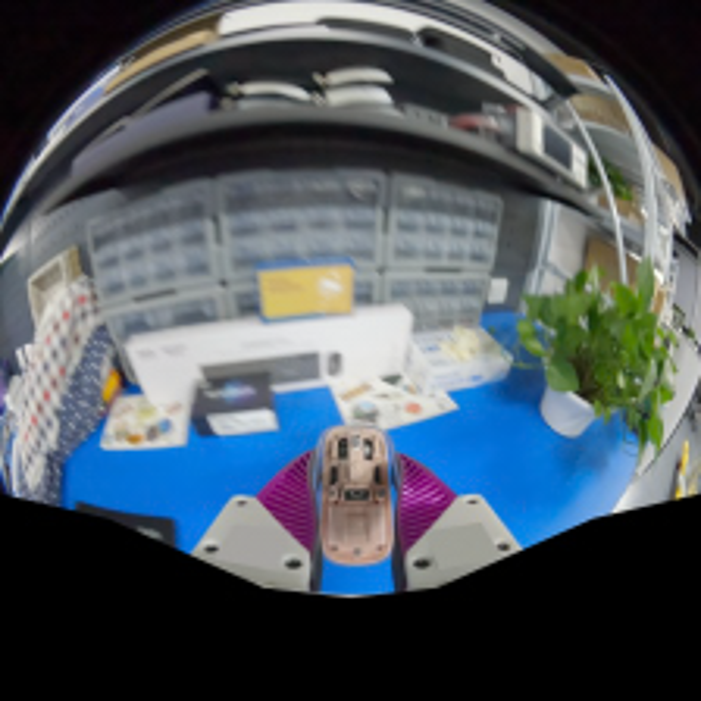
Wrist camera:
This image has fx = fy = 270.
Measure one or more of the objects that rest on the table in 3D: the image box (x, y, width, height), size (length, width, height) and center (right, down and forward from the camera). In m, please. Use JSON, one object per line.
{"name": "black box", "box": [191, 369, 88, 66], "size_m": [0.143, 0.095, 0.057], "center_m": [-0.193, 0.096, 0.432]}

